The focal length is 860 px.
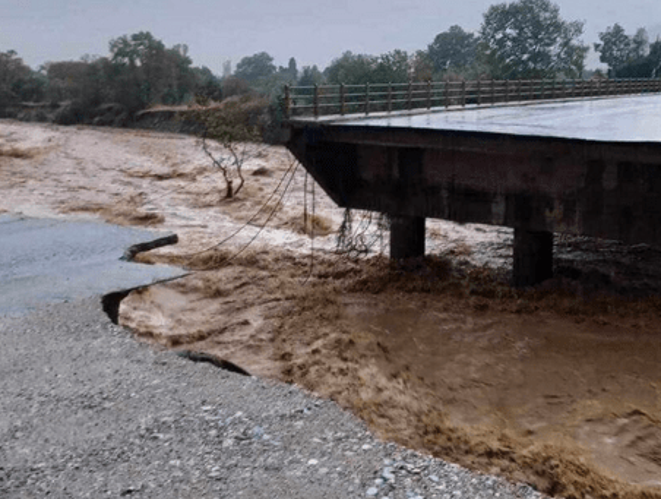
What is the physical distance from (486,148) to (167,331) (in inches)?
272

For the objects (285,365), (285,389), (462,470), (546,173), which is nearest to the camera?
(462,470)

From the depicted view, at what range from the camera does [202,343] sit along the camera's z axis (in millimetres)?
14945

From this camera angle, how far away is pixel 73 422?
9786mm

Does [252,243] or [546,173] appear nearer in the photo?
[546,173]

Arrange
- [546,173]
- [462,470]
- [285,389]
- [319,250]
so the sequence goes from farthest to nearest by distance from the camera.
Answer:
[319,250]
[546,173]
[285,389]
[462,470]

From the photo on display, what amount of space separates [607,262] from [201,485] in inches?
612

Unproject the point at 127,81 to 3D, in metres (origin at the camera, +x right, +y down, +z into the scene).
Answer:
(-16.83, -13.99, 71.66)

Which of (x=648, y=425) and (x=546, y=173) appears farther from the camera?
(x=546, y=173)

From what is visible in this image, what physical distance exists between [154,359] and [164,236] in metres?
7.31

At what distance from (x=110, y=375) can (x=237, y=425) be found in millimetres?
2440

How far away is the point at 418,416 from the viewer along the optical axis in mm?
11358

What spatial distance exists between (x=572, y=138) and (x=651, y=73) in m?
61.2

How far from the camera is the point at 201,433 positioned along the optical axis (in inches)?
369

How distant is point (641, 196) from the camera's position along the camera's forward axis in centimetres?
1510

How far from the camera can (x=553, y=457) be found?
389 inches

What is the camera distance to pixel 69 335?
502 inches

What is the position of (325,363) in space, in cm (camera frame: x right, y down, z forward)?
(-8, 177, 1333)

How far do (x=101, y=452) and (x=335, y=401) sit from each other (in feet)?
9.99

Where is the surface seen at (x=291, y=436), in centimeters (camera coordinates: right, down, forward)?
(-42, 203, 933)

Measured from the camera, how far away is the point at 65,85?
3056 inches

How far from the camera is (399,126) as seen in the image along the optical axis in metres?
17.9

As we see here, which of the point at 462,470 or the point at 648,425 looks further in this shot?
the point at 648,425
